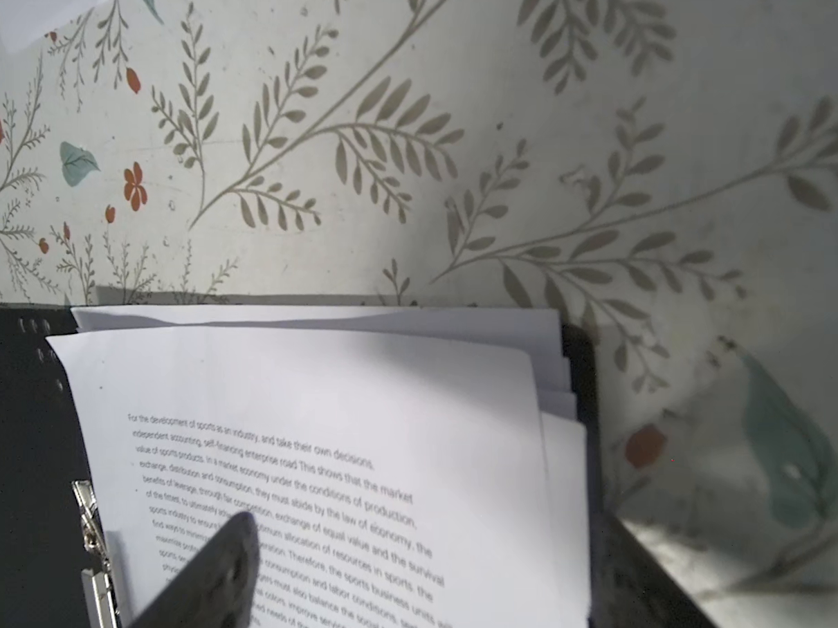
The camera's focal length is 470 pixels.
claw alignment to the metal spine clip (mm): left by 137; down by 111
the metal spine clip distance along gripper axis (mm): 62
